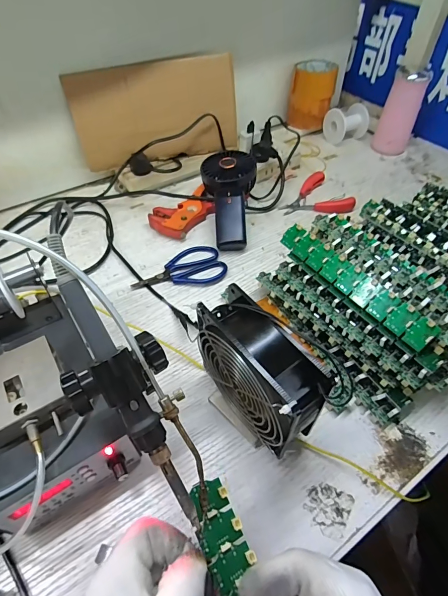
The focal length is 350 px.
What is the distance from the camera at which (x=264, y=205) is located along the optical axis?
0.58m

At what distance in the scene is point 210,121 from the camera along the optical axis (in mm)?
586

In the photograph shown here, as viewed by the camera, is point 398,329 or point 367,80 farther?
point 367,80

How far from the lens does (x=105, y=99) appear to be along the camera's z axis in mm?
540

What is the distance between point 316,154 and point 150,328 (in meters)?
0.50

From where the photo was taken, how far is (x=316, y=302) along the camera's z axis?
0.40 m

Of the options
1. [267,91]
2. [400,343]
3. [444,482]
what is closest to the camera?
[400,343]

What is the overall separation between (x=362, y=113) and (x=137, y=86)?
0.44 meters

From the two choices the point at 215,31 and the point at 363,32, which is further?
the point at 363,32

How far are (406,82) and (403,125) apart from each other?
71 mm

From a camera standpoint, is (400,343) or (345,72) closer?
(400,343)

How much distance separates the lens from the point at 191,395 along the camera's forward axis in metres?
0.38

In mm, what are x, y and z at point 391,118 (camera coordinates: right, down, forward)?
(314, -337, 656)

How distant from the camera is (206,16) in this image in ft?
1.97

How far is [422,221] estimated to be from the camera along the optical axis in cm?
46.0

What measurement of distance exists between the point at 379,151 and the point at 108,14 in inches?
21.53

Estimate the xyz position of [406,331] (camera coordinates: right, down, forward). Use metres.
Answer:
(0.181, 0.033, 0.345)

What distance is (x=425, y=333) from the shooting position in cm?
34.0

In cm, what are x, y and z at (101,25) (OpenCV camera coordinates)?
(-20.5, -45.7, 58.6)

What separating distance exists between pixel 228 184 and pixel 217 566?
45.8 centimetres

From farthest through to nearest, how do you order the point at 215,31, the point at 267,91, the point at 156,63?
the point at 267,91 → the point at 215,31 → the point at 156,63

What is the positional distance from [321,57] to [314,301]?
60.1cm

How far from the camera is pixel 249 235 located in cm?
53.9
